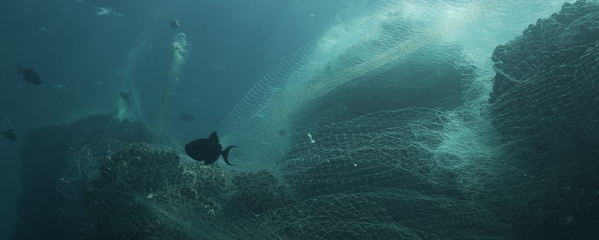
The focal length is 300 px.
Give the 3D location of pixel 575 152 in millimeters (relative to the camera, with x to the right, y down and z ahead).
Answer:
(4014, 475, 4357)

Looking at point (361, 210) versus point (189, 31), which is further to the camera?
point (189, 31)

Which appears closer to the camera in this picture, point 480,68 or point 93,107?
point 480,68

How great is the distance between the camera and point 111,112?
20.0m

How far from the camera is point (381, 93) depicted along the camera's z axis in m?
7.49

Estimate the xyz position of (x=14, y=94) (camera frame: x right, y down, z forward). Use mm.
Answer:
(-20659, -1839, 21886)

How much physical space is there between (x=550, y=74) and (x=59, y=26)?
1867cm

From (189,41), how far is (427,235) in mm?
13946

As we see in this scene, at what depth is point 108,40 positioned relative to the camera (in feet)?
51.9

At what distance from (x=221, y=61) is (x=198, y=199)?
1248 centimetres

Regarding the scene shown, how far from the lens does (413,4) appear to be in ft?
22.8

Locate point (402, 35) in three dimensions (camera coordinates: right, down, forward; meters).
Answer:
(2.33, -1.91, 6.82)

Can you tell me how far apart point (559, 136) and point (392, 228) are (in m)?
2.86

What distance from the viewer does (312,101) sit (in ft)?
25.1

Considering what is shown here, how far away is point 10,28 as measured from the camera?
14.7 metres

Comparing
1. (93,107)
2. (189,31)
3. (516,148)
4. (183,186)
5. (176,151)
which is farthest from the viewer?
(93,107)

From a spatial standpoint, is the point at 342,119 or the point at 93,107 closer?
the point at 342,119

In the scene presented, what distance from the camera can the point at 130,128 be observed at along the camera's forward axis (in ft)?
52.8

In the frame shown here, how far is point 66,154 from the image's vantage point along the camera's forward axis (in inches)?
512

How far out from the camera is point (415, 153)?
212 inches

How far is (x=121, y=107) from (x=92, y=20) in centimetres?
583

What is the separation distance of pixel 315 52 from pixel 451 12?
328 centimetres

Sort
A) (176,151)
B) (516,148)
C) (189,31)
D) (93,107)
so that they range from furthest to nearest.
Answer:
(93,107) → (189,31) → (176,151) → (516,148)
